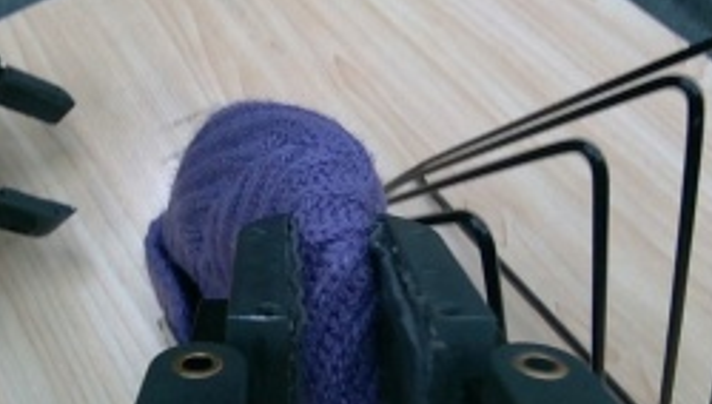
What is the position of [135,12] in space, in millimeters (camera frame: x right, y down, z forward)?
(-147, -126, 401)

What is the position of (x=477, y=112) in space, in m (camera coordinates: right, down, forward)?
(0.068, -0.051, 0.370)

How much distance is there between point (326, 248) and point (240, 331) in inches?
1.29

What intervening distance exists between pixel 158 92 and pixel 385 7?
0.157m

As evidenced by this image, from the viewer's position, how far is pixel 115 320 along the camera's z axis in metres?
0.293

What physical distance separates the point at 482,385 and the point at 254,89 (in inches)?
12.61

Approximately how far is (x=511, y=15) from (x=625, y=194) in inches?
5.48

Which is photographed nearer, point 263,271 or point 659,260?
point 263,271

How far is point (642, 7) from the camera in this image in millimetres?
1297

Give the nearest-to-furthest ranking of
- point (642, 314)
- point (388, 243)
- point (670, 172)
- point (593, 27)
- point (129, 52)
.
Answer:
point (388, 243) < point (642, 314) < point (670, 172) < point (129, 52) < point (593, 27)

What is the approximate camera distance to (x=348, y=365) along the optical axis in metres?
0.092

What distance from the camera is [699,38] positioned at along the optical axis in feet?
4.114

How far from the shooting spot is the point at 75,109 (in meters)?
0.358

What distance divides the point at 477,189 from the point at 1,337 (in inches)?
10.10

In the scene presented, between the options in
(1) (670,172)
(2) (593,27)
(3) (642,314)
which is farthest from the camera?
(2) (593,27)

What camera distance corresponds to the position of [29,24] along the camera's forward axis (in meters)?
0.391

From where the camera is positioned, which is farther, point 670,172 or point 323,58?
point 323,58

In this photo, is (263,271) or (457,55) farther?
(457,55)

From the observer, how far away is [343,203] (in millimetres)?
124

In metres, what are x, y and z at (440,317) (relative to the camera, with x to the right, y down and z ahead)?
(0.010, 0.014, 0.078)

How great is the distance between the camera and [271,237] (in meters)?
0.100

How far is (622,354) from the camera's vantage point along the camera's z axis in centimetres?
30.1

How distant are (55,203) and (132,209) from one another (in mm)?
50
